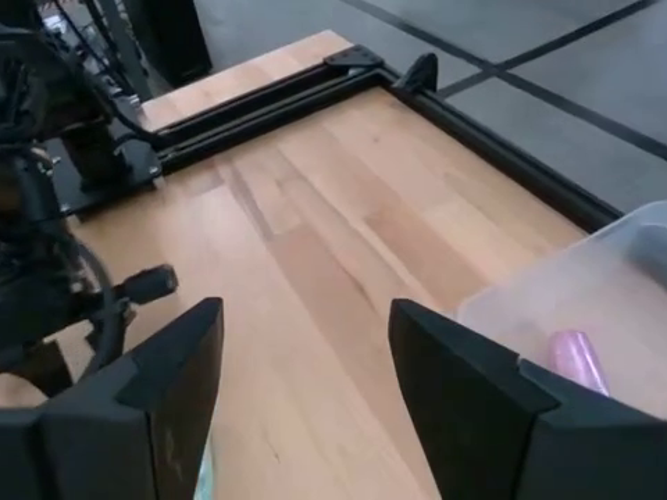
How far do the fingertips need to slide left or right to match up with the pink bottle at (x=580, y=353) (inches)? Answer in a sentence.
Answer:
The side offset from the fingertips to the pink bottle at (x=580, y=353) works out to 8.3 inches to the right.
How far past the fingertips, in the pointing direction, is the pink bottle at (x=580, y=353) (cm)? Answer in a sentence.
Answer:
In the gripper's forward direction, the gap from the tips to the pink bottle at (x=580, y=353) measures 17.3 centimetres.
